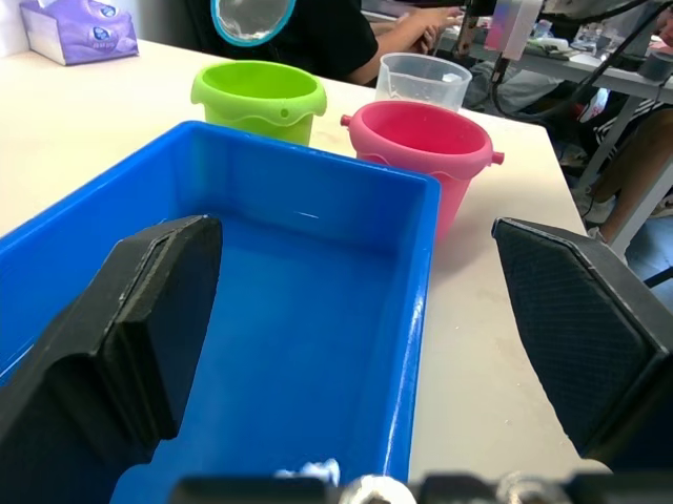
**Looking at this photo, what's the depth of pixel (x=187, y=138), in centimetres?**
Close to 28.9 cm.

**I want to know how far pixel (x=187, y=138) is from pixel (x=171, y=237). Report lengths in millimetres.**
About 242 mm.

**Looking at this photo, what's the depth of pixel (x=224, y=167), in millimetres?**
Maybe 305 mm.

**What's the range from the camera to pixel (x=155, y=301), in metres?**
The camera is 0.060 m from pixel (x=155, y=301).

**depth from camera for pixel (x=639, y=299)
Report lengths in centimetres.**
Close to 6.1 cm.

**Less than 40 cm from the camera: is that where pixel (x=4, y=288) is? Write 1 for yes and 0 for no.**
1

